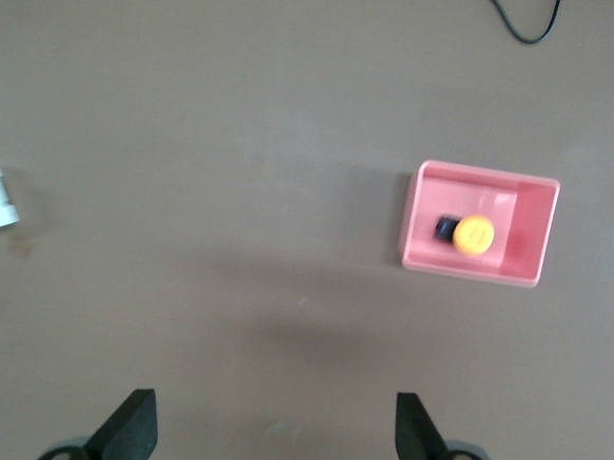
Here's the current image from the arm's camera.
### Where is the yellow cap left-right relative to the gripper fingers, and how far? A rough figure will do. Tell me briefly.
0.18 m right, approximately.

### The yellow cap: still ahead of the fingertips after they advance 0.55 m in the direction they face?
No

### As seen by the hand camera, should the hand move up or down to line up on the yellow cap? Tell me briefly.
Up, in the image.

